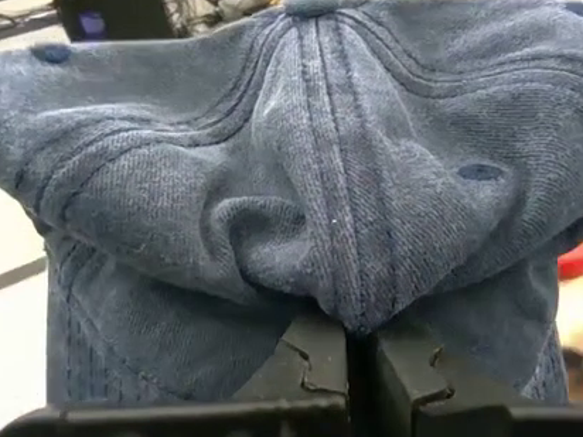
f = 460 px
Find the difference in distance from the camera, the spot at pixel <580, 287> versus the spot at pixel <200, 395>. 350 millimeters
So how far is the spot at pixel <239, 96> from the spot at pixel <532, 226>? 78 millimeters
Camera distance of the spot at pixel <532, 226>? 95 millimeters
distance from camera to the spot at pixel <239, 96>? 121 millimeters
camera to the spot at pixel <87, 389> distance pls 118 millimeters
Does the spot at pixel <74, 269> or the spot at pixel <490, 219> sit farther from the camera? the spot at pixel <74, 269>
